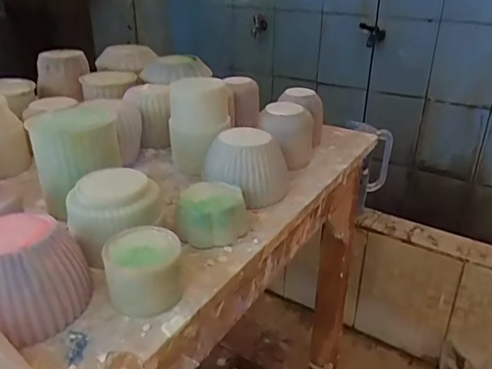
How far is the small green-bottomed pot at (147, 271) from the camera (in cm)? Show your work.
Edge pixels: (142, 225), (142, 317)
Actual span ~ 7.9 cm
Span in the image = 317 - 225 = 92 px
Focal length ~ 450 px
Distance from the camera = focal length * actual span / span in the image = 450 * 7.9 / 92 = 38.6 cm
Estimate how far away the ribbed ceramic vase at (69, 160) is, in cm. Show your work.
Edge pixels: (37, 115), (64, 221)
Actual span ~ 12.2 cm
Span in the image = sqrt((64 - 37)**2 + (221 - 115)**2) = 109 px
Distance from the camera = focal length * actual span / span in the image = 450 * 12.2 / 109 = 50.4 cm
